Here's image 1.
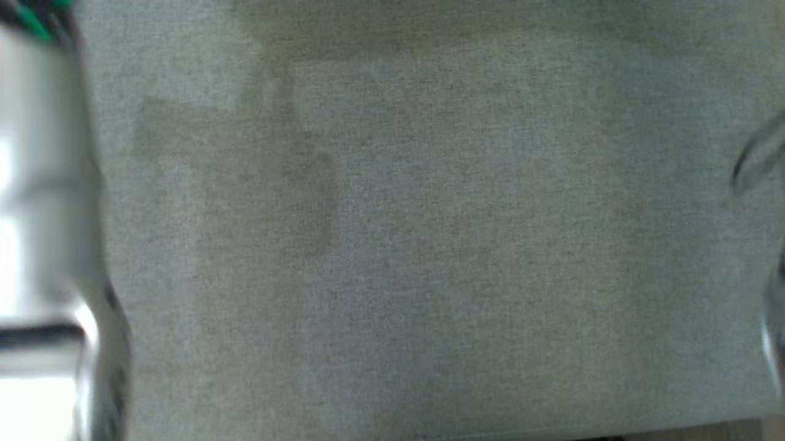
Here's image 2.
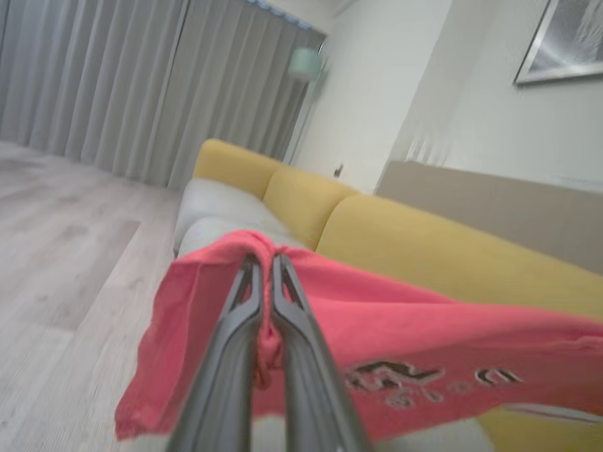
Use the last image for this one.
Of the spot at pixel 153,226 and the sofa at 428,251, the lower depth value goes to the sofa at 428,251.
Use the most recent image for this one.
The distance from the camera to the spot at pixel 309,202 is 1.74 m.
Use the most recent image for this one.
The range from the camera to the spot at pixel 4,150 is 2.29 m.
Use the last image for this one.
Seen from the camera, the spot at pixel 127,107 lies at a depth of 2.86 m.
